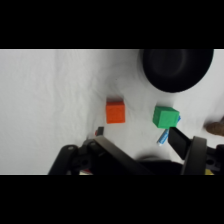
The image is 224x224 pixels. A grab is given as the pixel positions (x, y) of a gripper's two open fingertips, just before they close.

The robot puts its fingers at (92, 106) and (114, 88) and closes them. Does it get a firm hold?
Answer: No

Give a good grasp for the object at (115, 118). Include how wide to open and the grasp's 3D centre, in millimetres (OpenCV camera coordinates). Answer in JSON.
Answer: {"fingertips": [[103, 112], [127, 110]], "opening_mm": 77, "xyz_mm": [9, -6, 385]}

